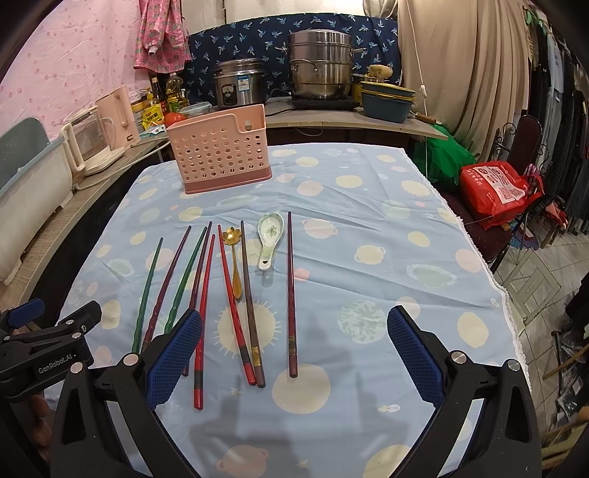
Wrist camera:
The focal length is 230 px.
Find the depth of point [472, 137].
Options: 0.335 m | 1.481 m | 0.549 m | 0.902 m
0.902 m
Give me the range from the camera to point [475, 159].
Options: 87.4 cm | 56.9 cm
87.4 cm
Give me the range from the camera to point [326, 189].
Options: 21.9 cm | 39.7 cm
39.7 cm
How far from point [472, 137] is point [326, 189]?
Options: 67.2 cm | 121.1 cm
121.1 cm
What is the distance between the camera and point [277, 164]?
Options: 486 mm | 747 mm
486 mm
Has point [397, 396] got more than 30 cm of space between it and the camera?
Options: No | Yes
No
